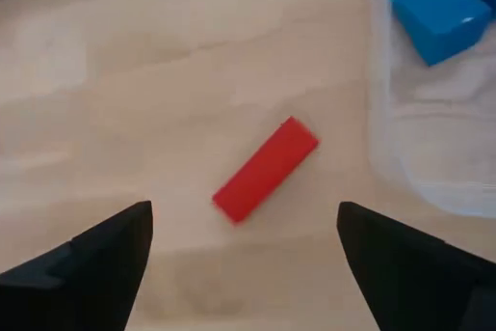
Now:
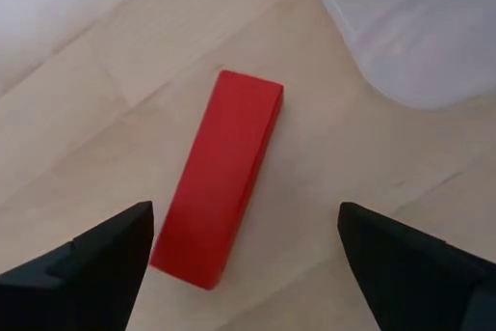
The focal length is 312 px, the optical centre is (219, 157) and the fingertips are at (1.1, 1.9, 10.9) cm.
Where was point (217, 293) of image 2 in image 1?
[239, 231]
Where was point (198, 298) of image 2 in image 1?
[228, 229]
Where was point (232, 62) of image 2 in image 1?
[298, 107]
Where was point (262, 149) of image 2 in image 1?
[293, 167]
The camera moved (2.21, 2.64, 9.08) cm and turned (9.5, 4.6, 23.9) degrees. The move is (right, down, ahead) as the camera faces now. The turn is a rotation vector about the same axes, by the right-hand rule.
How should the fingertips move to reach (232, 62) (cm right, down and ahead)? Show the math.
In image 1: (298, 107)
Lens distortion: small
Corrected for the turn = (298, 107) rotated by (-9.5, -4.6, -23.9) degrees = (256, 136)
Shift in y = 136 - 62 = 74 px
Pixels from centre = 136 - 157 = -21 px
Depth = (focal length · move down - pixels from centre · move ahead) / shift = (312 · 2.64 - (-21) · 9.08) / 74 = (823.68 - (-190.68)) / 74 = 1014.36 / 74 = 13.7 cm
Right of the camera = (x - centre x) · depth / focal length = (232 - 219) · 13.7 / 312 = 0.6 cm
Down from the camera = (y - centre y) · depth / focal length = (62 - 157) · 13.7 / 312 = -4.2 cm
From the fingertips = (right, down, depth) - fingertips = (0.6, -4.2, 13.7) - (1.1, 1.9, 10.9) = (-0.5, -6.1, 2.8) cm
Would closing now pinch that exact spot? no
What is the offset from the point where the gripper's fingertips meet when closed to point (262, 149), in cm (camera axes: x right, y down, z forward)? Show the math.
In image 1: (293, 167)
Lens distortion: small
Corrected for the turn = (293, 167) rotated by (-9.5, -4.6, -23.9) degrees = (277, 192)
Shift in y = 192 - 149 = 43 px
Pixels from centre = 192 - 157 = 35 px
Depth = (focal length · move down - pixels from centre · move ahead) / shift = (312 · 2.64 - 35 · 9.08) / 43 = (823.68 - 317.8) / 43 = 505.88 / 43 = 11.8 cm
Right of the camera = (x - centre x) · depth / focal length = (262 - 219) · 11.8 / 312 = 1.6 cm
Down from the camera = (y - centre y) · depth / focal length = (149 - 157) · 11.8 / 312 = -0.3 cm
From the fingertips = (right, down, depth) - fingertips = (1.6, -0.3, 11.8) - (1.1, 1.9, 10.9) = (0.5, -2.2, 0.9) cm
Would closing now pinch that exact spot? no
